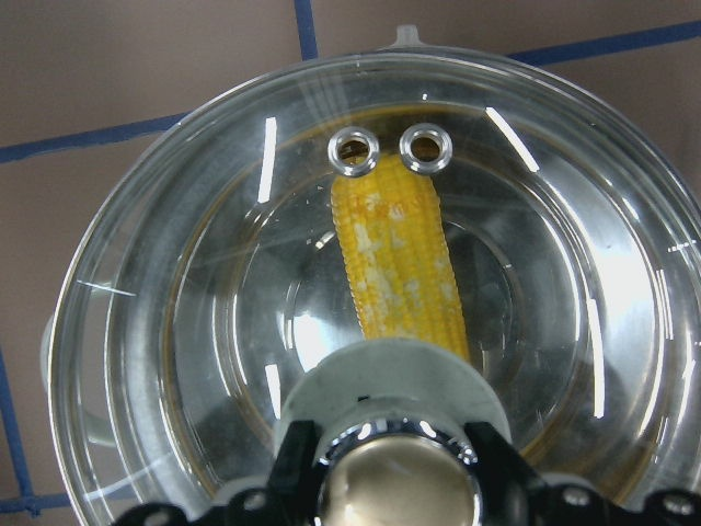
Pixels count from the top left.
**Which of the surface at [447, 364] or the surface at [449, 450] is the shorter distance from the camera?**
the surface at [449, 450]

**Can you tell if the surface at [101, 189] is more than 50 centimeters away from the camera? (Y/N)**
N

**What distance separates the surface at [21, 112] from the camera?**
roughly 32.8 centimeters

